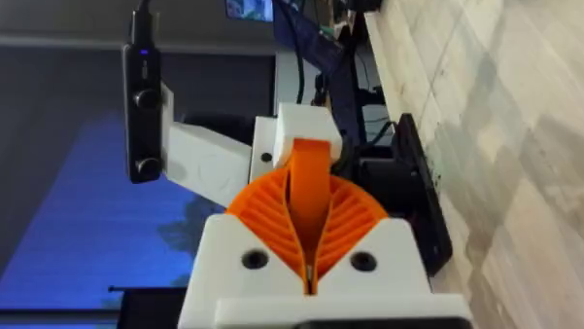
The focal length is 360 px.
the spot at (269, 124) further than 60 centimetres from cam
nope
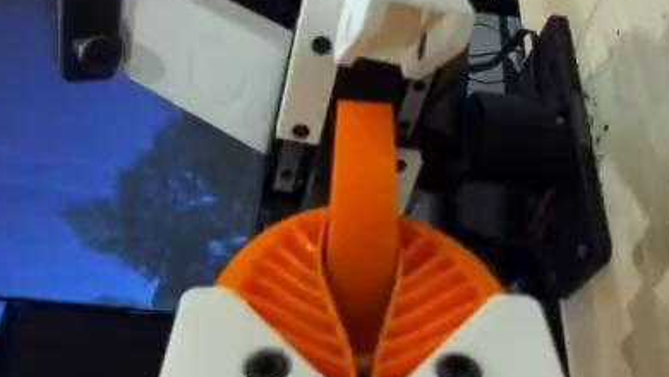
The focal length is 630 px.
the spot at (275, 110) further than 50 centimetres from cam
nope
